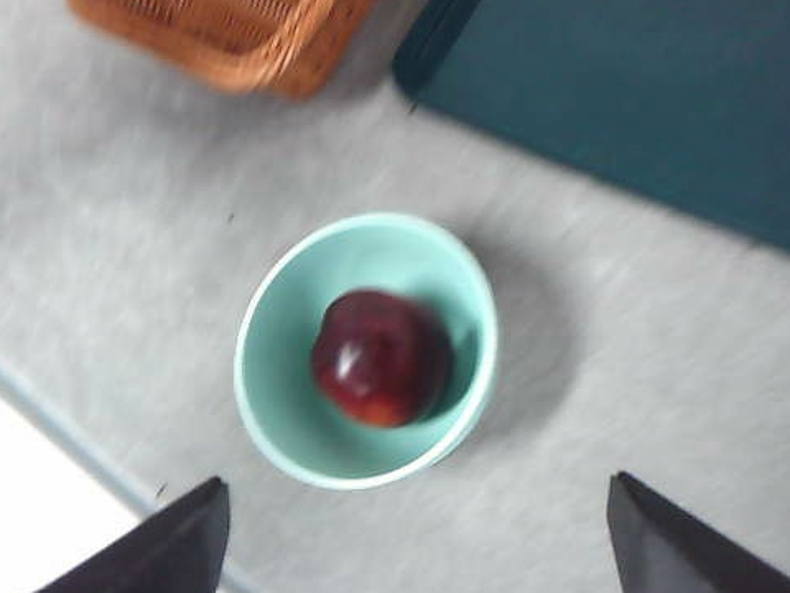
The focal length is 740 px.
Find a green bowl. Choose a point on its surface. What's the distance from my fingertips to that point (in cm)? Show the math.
Where the fingertips would meet: at (424, 499), depth ~ 12.3 cm
Green bowl: at (395, 252), depth ~ 35.5 cm
Ahead = object depth - fingertip depth = 35.5 - 12.3 = 23.2 cm
Right of the fingertips ~ -1.2 cm
Down from the fingertips ~ -6.2 cm
Total distance = sqrt(ahead**2 + right**2 + down**2) = sqrt(23.2**2 + (-1.2)**2 + (-6.2)**2) = 24.0 cm
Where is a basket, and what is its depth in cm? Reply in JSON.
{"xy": [252, 9], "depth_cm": 46.6}
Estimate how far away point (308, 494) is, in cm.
36.0
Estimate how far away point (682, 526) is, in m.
0.100
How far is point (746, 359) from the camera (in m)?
0.308
